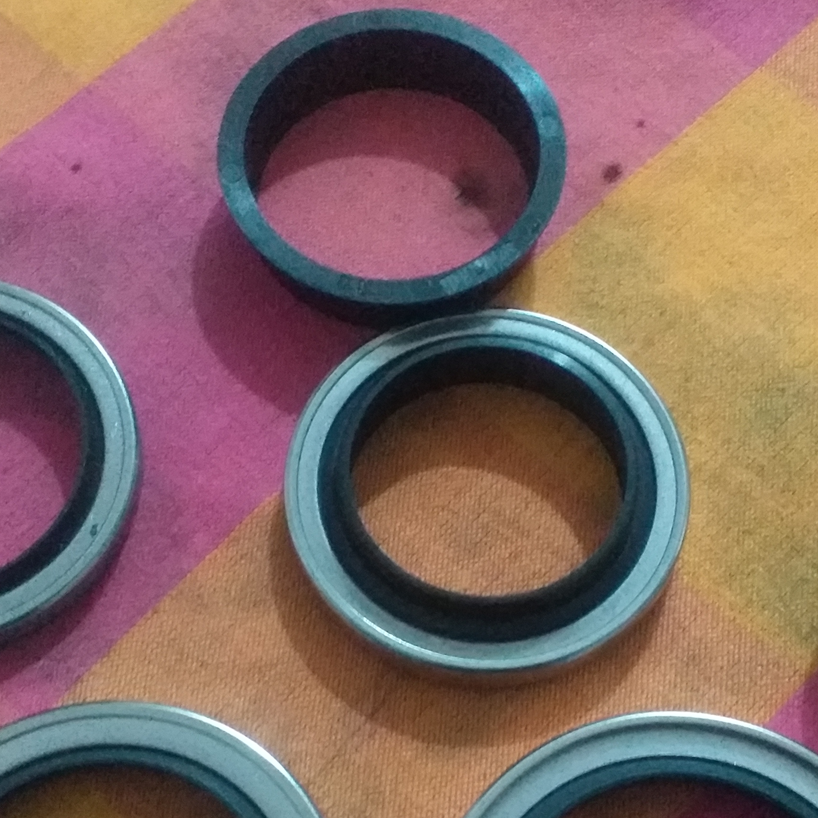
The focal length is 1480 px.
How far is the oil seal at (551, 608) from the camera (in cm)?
26.1
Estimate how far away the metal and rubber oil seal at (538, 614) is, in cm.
26.1
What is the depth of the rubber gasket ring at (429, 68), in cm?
28.3
